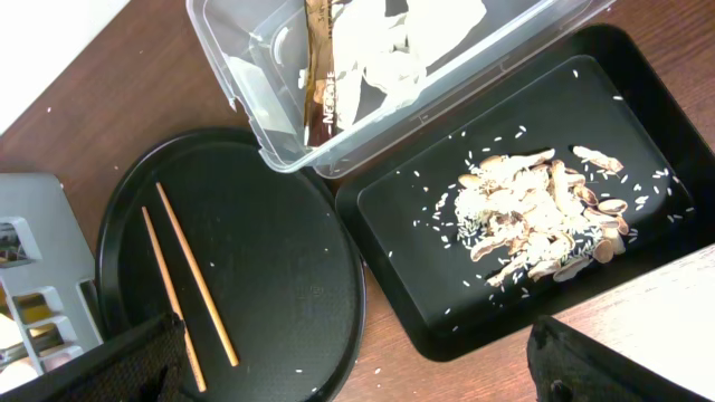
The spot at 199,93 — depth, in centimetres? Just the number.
43.4
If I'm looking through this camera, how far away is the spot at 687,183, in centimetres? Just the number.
29.1
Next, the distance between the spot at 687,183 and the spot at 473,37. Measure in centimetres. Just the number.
21.5
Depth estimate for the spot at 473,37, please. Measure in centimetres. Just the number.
33.4
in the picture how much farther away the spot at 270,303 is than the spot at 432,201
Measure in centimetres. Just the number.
5.6
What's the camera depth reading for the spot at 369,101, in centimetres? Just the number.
36.2
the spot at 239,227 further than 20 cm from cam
Yep.
